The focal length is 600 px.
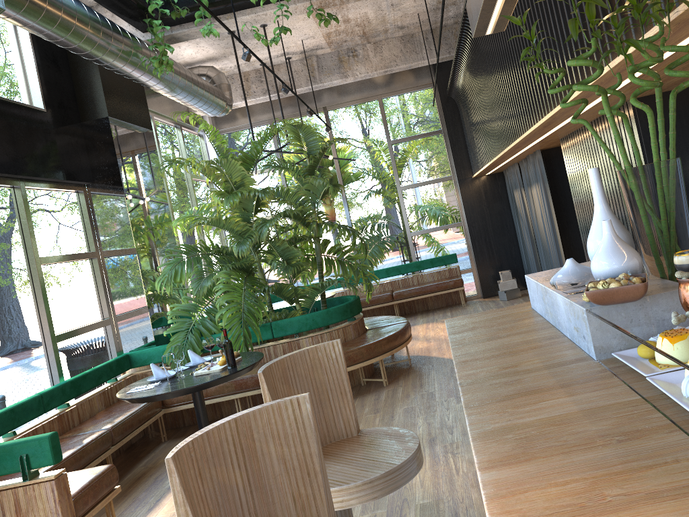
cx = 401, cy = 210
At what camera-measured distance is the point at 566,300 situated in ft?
6.33

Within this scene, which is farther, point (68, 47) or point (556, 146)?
point (556, 146)

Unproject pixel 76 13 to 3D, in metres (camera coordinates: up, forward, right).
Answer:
(1.52, 4.61, -2.51)

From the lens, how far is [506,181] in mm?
9769

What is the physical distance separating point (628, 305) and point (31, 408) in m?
4.65

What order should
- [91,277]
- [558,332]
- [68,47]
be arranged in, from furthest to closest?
[91,277] → [68,47] → [558,332]

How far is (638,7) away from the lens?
1.74 metres

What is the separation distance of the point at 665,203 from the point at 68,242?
18.5 feet

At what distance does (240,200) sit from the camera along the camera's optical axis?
651 cm

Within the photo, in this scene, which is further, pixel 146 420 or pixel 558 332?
pixel 146 420

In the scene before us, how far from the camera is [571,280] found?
1917 millimetres

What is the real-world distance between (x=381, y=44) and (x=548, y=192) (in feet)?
13.7

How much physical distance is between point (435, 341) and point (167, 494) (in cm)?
385

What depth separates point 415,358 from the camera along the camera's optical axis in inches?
268

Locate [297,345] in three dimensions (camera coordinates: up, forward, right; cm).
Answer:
(-135, 602, -104)

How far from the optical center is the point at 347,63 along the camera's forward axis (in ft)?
31.2

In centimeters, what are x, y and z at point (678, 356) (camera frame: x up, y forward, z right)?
(-27, 112, 52)

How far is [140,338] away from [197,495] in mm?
5178

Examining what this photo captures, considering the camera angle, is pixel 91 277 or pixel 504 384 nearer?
pixel 504 384

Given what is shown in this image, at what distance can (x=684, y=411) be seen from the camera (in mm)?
1107

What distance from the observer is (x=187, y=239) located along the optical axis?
8677 mm

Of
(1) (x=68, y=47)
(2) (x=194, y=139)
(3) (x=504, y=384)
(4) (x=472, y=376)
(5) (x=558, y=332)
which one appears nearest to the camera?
(3) (x=504, y=384)

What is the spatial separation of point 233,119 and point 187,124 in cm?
106
